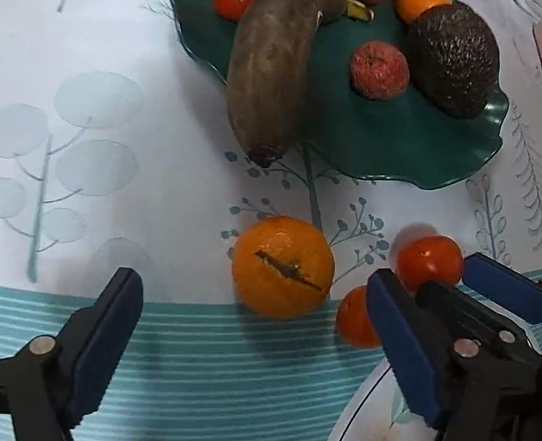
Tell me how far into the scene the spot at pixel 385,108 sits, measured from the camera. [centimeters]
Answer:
approximately 19.1 centimeters
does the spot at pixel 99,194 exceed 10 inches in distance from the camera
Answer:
no
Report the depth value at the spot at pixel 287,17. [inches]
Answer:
approximately 5.0 inches
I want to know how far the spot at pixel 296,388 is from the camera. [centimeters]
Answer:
approximately 14.5 centimeters
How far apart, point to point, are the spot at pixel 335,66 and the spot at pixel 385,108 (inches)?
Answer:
approximately 1.5 inches
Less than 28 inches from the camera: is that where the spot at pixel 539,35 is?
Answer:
yes
